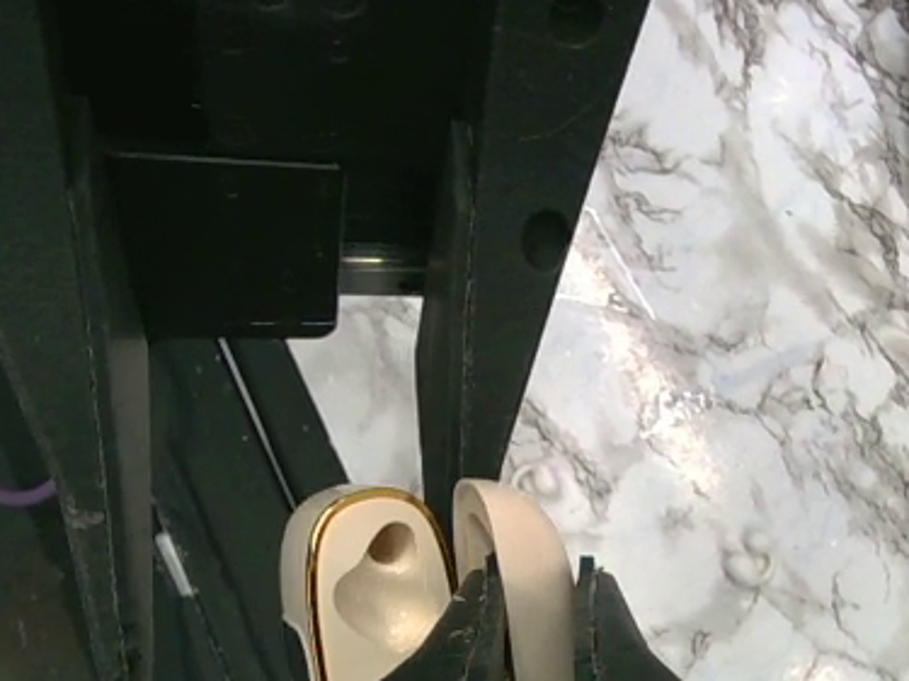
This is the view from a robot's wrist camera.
[INFO] the cream charging case @ (500, 522) z distance from camera: 14 cm
